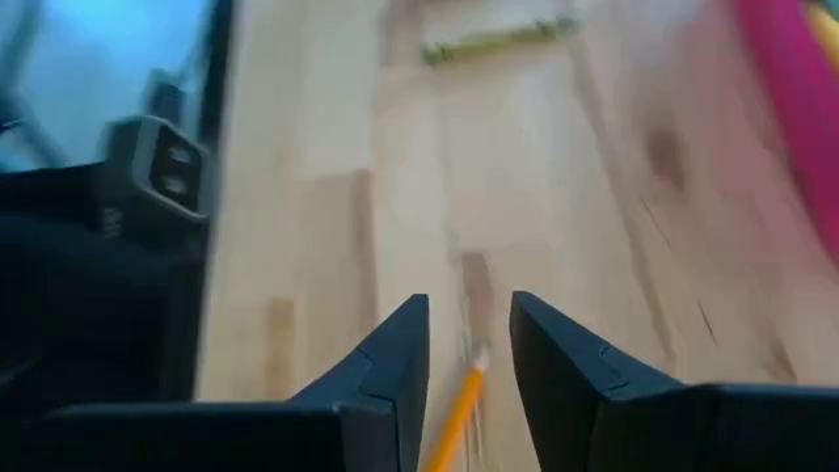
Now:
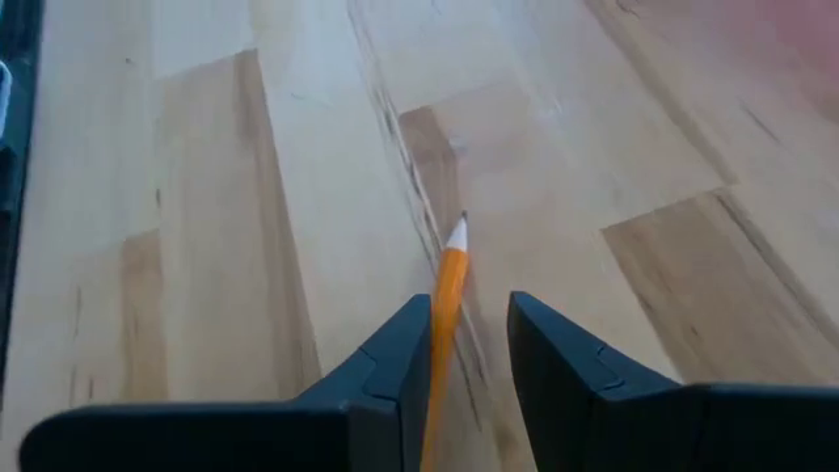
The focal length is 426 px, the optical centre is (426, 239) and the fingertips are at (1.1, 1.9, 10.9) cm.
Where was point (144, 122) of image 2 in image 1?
[292, 214]
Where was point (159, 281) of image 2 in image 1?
[292, 337]
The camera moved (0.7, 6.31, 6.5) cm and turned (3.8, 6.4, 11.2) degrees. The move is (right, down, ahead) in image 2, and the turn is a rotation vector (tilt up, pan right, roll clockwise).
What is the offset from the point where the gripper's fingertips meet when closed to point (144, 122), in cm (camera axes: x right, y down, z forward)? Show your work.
Match in image 1: (292, 214)
Lens distortion: small
Corrected for the turn = (292, 214) rotated by (-3.8, -6.4, -11.2) degrees = (238, 274)
Disparity in y = 274 - 122 = 152 px
Pixels from centre = 274 - 239 = 35 px
Depth = (focal length * move down - pixels from centre * move ahead) / disparity = (426 * 6.31 - 35 * 6.5) / 152 = (2688.06 - 227.5) / 152 = 2460.56 / 152 = 16.2 cm
Right of the camera ~ -10.9 cm
Down from the camera ~ -4.5 cm
From the fingertips = (right, down, depth) - fingertips = (-10.9, -4.5, 16.2) - (1.1, 1.9, 10.9) = (-12.0, -6.4, 5.3) cm
Would closing now pinch that exact spot? no
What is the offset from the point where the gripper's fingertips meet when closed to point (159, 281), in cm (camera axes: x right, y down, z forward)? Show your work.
Match in image 1: (292, 337)
Lens distortion: small
Corrected for the turn = (292, 337) rotated by (-3.8, -6.4, -11.2) degrees = (261, 402)
Disparity in y = 402 - 281 = 121 px
Pixels from centre = 402 - 239 = 163 px
Depth = (focal length * move down - pixels from centre * move ahead) / disparity = (426 * 6.31 - 163 * 6.5) / 121 = (2688.06 - 1059.5) / 121 = 1628.56 / 121 = 13.5 cm
Right of the camera = (x - centre x) * depth / focal length = (159 - 426) * 13.5 / 426 = -8.5 cm
Down from the camera = (y - centre y) * depth / focal length = (281 - 239) * 13.5 / 426 = 1.3 cm
From the fingertips = (right, down, depth) - fingertips = (-8.5, 1.3, 13.5) - (1.1, 1.9, 10.9) = (-9.6, -0.6, 2.6) cm
Would closing now pinch that exact spot? no
